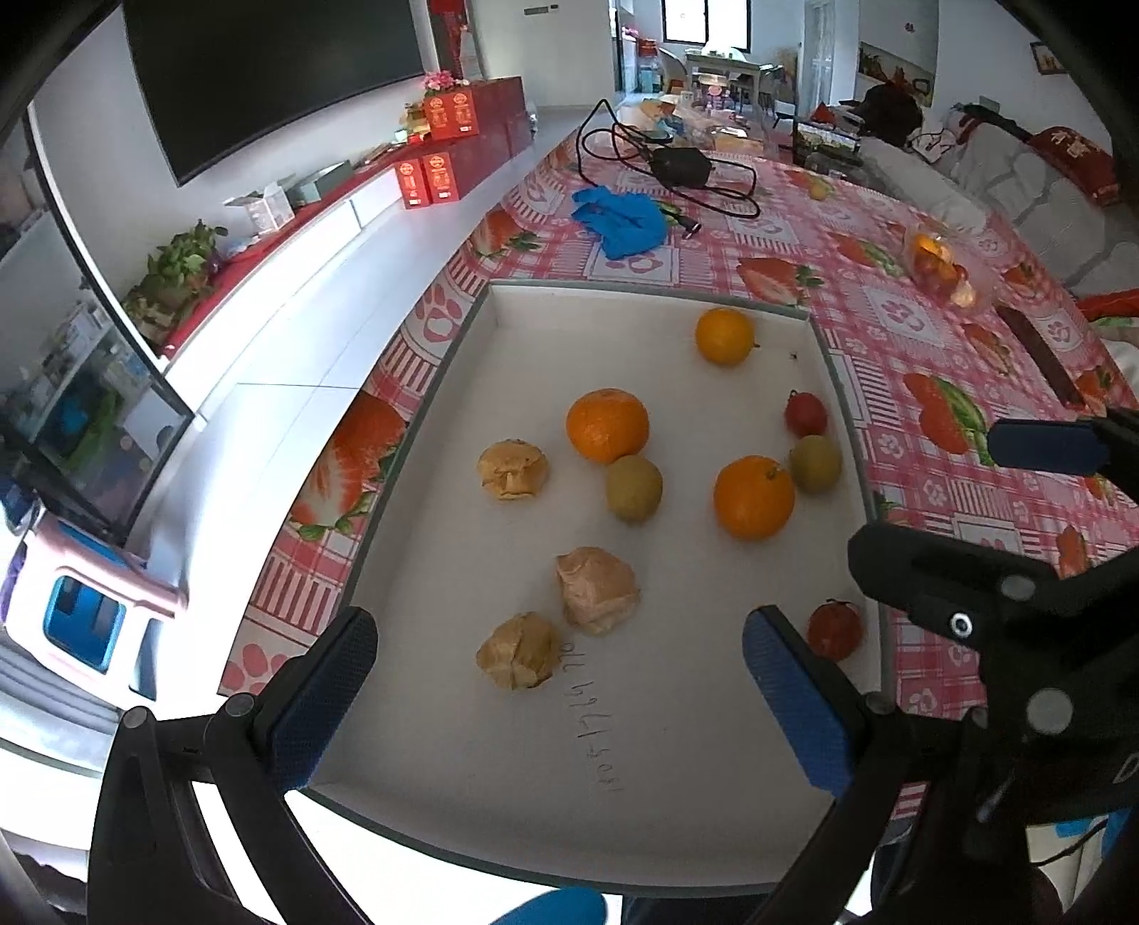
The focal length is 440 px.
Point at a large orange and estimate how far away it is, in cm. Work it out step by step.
Position in the image: (606, 422)
Endpoints: (569, 439), (645, 410)
Size in pixels = √((645 − 569)² + (439 − 410)²) = 81 px
Physical size ≈ 3.7 cm
Distance = focal length × physical size / size in pixels = 440 × 3.7 / 81 = 20.1 cm
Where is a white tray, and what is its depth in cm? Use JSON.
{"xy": [480, 775], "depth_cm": 13.8}
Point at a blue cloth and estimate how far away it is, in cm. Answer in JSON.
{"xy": [631, 226], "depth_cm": 34.2}
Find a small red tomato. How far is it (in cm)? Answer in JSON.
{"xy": [836, 624], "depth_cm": 14.2}
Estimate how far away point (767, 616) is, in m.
0.094
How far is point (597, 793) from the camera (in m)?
0.131
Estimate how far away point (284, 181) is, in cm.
124.7
